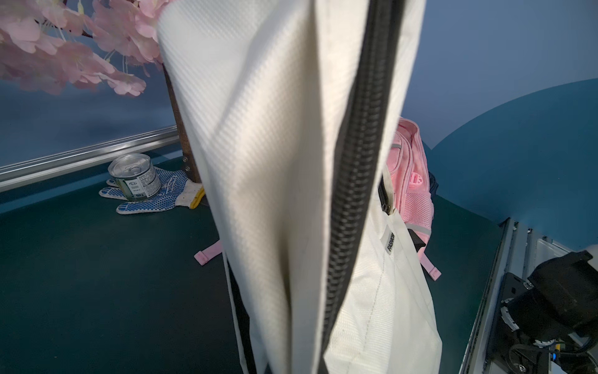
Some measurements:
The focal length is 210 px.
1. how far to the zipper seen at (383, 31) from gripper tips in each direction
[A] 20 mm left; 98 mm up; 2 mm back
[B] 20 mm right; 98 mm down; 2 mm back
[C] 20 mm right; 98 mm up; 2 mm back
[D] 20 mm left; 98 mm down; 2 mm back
[C] 20 mm right; 98 mm up; 2 mm back
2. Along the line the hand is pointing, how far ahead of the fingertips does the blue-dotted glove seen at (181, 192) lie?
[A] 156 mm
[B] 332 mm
[B] 332 mm
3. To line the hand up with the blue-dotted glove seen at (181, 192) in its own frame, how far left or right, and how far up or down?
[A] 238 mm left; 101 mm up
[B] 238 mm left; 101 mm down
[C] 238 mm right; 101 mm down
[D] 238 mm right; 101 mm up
[B] 238 mm left; 101 mm down
